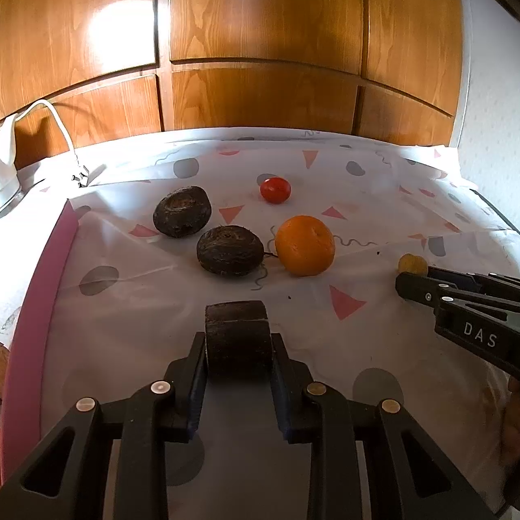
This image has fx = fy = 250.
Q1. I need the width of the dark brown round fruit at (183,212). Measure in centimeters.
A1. Approximately 4.7 cm.

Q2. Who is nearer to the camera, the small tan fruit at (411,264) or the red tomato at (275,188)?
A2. The small tan fruit.

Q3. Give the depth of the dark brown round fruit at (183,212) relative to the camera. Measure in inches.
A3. Approximately 7.2 in.

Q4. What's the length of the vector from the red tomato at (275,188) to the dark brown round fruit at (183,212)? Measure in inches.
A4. Approximately 4.0 in.

